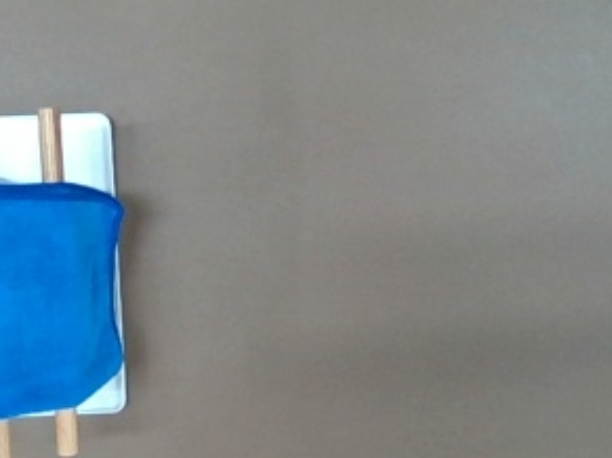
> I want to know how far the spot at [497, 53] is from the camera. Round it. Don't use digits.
sixty-eight centimetres
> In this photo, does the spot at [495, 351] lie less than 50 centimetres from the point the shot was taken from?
no
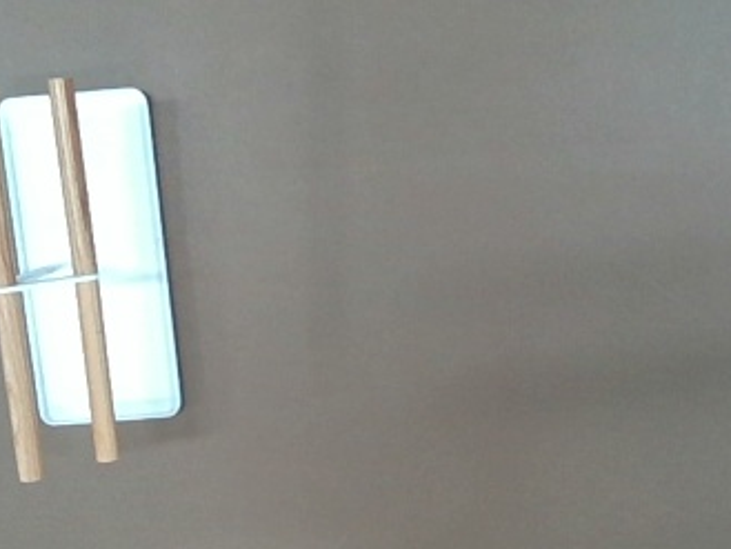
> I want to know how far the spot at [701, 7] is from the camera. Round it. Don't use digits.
sixty-three centimetres
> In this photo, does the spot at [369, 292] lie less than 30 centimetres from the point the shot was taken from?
no
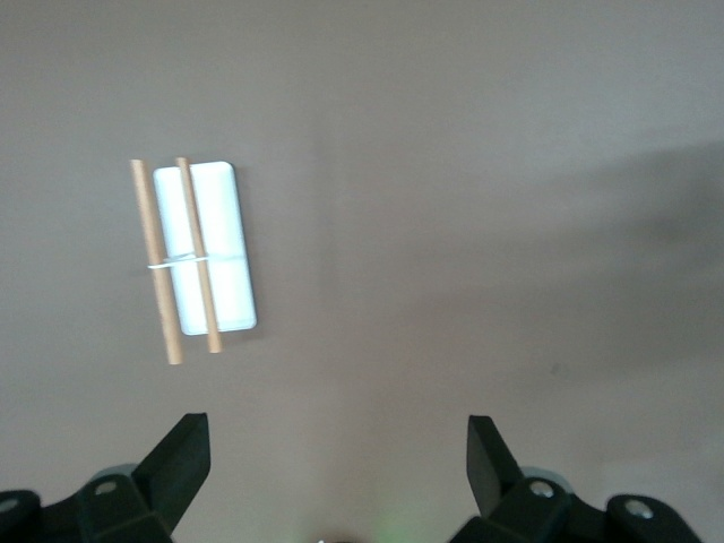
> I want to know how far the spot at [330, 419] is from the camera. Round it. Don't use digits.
sixty-eight centimetres
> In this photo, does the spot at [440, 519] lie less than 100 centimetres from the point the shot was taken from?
yes
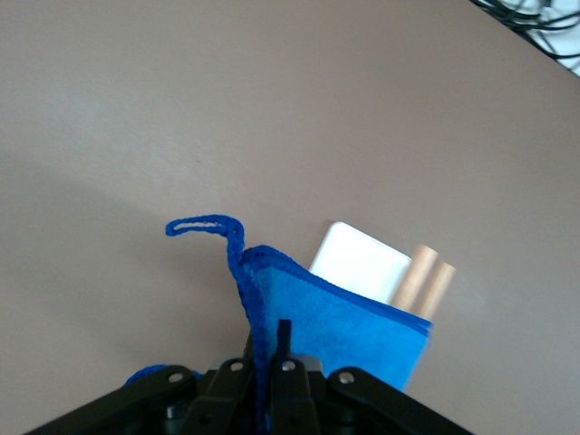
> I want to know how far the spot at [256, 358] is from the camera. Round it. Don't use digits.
twelve centimetres
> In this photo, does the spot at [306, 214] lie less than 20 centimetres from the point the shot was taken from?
no
